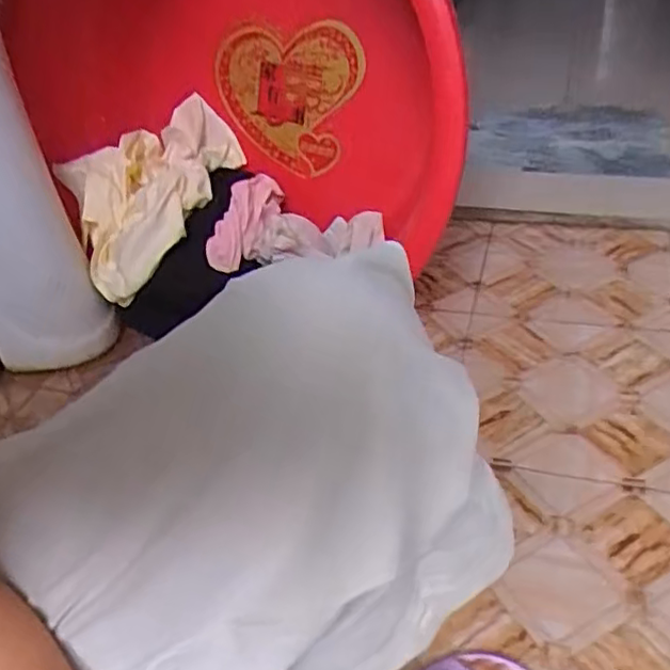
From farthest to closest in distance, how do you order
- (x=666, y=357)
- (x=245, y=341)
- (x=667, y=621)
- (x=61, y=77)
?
(x=61, y=77), (x=666, y=357), (x=667, y=621), (x=245, y=341)

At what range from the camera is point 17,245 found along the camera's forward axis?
89.7 cm

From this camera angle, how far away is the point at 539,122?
144.8 cm

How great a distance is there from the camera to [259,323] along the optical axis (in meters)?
0.315

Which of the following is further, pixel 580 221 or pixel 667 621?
pixel 580 221

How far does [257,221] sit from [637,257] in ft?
2.090

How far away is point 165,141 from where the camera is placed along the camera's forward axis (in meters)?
1.034

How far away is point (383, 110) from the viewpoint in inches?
37.37

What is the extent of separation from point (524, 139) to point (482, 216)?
0.363 meters

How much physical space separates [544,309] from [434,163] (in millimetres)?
274

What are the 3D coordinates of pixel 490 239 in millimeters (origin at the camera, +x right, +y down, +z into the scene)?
(271, -167, 1184)

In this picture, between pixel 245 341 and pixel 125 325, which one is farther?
pixel 125 325

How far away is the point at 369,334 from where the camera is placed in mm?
303

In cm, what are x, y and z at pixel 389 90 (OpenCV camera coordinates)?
(7.3, -32.7, 90.6)

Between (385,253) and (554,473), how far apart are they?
0.540 m

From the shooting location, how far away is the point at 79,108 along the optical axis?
1.186m

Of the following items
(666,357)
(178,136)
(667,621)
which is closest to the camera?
(667,621)

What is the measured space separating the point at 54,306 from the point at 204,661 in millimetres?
691

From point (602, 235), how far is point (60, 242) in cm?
88.1

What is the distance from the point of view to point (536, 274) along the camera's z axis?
1102 mm

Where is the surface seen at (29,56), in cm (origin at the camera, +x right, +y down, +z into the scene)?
(-52.1, -47.5, 115.5)

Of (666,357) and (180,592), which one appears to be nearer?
(180,592)

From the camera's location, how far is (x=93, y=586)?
33.0cm
